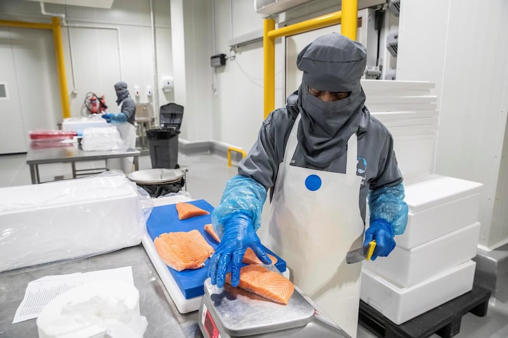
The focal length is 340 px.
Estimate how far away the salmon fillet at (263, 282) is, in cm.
89.7
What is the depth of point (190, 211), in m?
1.591
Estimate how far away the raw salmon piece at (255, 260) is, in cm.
108.4
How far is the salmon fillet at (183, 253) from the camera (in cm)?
121.2
